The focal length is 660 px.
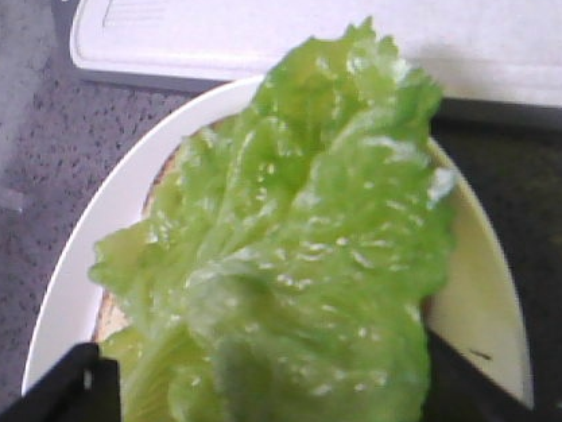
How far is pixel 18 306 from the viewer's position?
11.89 inches

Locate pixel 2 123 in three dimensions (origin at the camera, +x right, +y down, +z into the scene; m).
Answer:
(-0.158, -0.050, 0.368)

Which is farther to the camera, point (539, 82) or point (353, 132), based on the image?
point (539, 82)

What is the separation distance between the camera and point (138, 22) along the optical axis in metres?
0.29

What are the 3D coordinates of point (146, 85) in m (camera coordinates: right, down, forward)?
(-0.056, -0.052, 0.273)

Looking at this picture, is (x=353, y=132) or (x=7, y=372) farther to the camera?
(x=7, y=372)

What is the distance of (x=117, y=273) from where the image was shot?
0.18m

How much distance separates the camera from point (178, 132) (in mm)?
226

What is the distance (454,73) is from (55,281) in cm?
16.2

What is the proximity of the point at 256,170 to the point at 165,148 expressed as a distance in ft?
0.32

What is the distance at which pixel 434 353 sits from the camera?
10.5cm

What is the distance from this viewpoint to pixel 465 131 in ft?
0.57

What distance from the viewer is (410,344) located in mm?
108

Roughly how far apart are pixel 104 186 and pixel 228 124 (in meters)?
0.09

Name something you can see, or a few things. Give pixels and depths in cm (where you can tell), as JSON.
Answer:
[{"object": "plate", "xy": [85, 287]}, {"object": "lettuce", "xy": [299, 262], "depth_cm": 12.4}]

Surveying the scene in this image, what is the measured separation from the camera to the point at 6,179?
1.131 ft

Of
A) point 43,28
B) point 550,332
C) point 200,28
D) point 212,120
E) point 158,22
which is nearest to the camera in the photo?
point 550,332
